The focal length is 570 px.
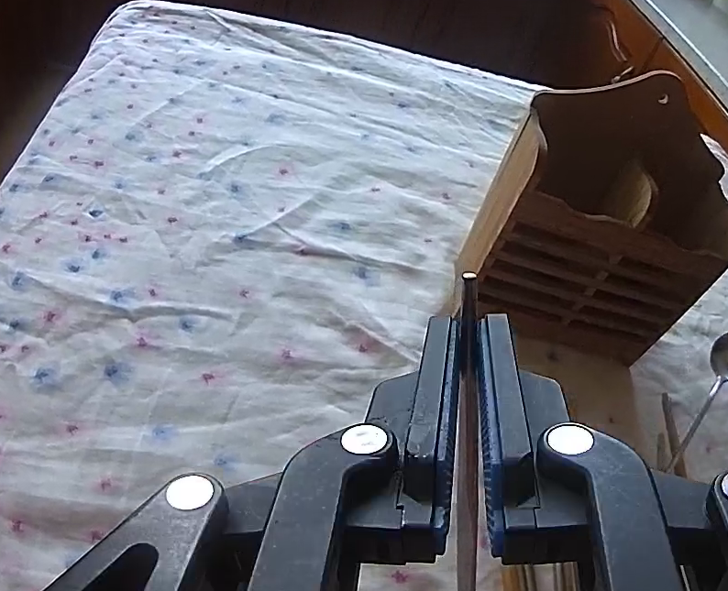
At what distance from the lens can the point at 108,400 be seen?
27.4cm

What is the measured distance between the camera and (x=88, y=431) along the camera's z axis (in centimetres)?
26.0

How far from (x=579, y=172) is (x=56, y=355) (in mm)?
326

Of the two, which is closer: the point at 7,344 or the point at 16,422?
the point at 16,422

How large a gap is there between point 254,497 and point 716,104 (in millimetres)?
956

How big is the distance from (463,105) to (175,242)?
0.326m

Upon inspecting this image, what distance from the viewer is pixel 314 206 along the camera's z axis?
39.7cm

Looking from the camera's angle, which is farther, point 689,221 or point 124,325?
point 689,221

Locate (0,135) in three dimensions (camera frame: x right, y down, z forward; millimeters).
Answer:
(-990, -360, 1242)

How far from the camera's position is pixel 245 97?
45.8 cm

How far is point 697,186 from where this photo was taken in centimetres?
31.8

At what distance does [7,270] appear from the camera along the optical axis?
29.6 cm

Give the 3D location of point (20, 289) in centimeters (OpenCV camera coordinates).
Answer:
(-20.4, 0.6, 29.2)

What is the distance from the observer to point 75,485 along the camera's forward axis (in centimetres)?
24.1

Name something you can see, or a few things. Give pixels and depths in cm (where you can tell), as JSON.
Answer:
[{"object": "rack", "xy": [609, 220], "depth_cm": 28.4}, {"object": "knife", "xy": [467, 504]}]

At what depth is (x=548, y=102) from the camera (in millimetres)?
302

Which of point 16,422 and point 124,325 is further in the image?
point 124,325

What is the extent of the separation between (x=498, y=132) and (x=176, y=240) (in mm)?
332
